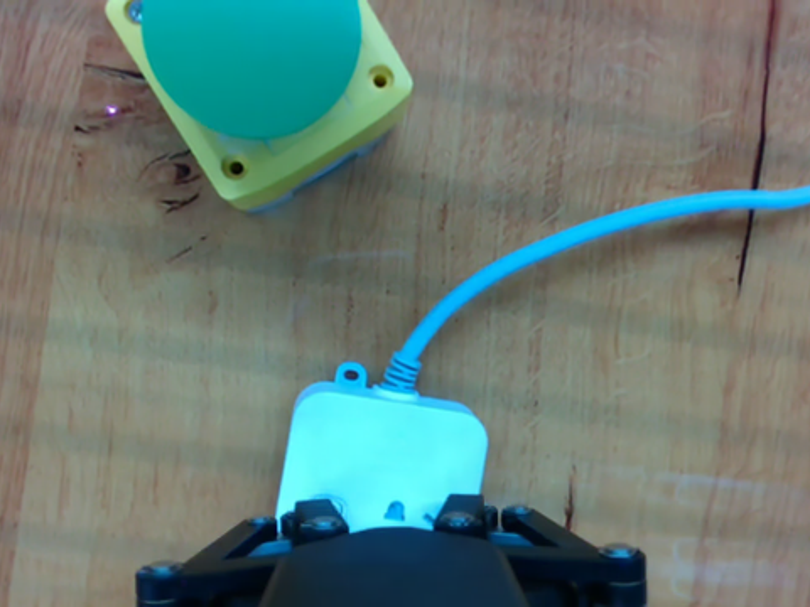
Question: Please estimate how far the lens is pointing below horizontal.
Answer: 83 degrees

